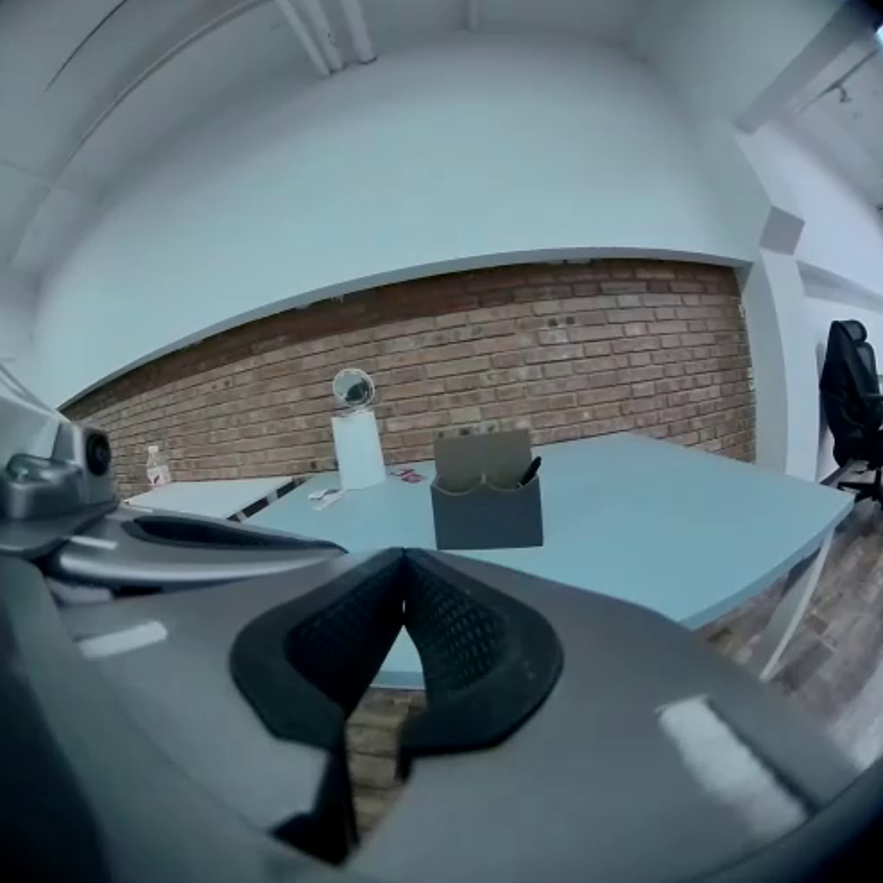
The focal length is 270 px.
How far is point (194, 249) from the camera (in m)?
0.876
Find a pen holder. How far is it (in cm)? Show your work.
Pixel: (486, 514)
Edges: (433, 515), (539, 511)
Size in the image = sqrt((539 - 433)**2 + (515 - 511)**2) = 106 px
Real size ~ 15.1 cm
Distance = focal length * real size / size in the image = 270 * 15.1 / 106 = 38.5 cm
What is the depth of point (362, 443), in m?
0.745
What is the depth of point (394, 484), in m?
0.739
